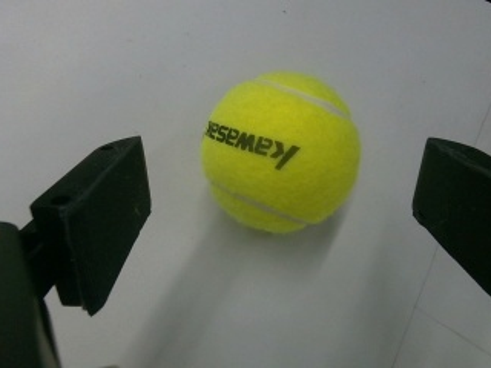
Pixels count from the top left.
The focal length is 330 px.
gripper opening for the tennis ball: 2.3 inches
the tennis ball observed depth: 4.4 inches
